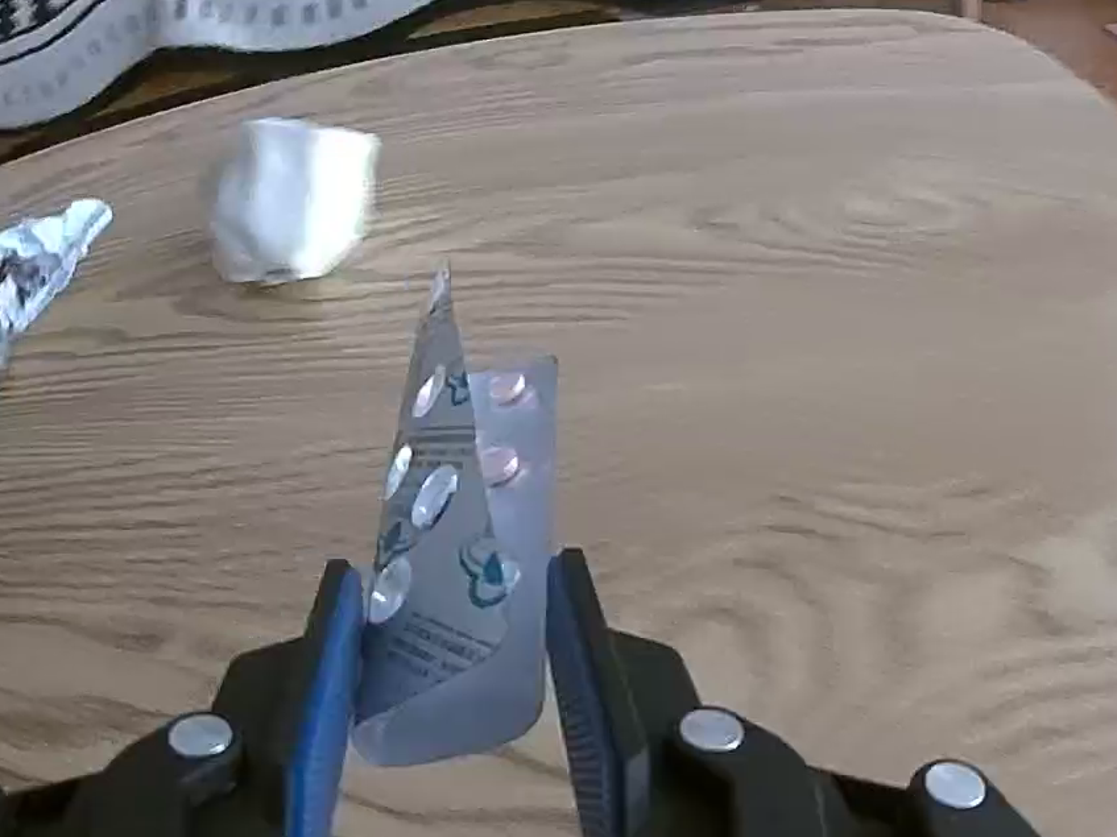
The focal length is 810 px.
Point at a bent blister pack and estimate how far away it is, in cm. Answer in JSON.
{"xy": [459, 550], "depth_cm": 11.6}
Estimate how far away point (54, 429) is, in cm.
30.7
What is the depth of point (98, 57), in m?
0.902
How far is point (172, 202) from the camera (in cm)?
40.8
